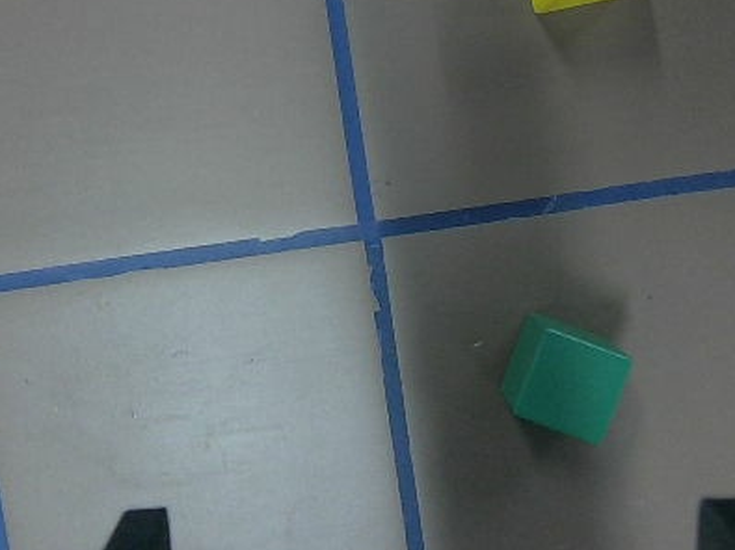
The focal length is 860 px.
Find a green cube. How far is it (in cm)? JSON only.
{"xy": [564, 381], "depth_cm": 44.6}
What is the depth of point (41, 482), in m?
0.500
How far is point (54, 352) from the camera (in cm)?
49.5
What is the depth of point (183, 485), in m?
0.501
